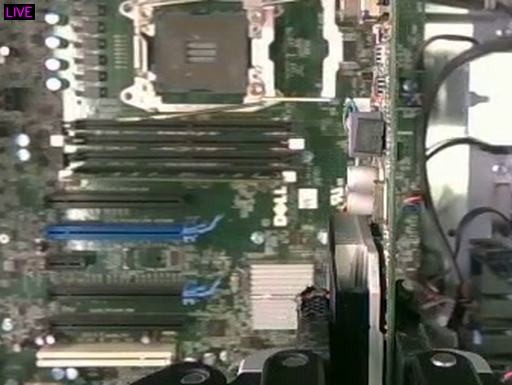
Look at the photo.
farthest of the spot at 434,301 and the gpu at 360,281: The spot at 434,301
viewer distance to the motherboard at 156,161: 39.5 centimetres
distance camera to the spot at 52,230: 40.4 centimetres
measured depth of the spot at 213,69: 38.1 centimetres
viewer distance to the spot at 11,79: 39.6 centimetres
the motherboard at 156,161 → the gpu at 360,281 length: 27.4 centimetres
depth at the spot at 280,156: 38.6 centimetres
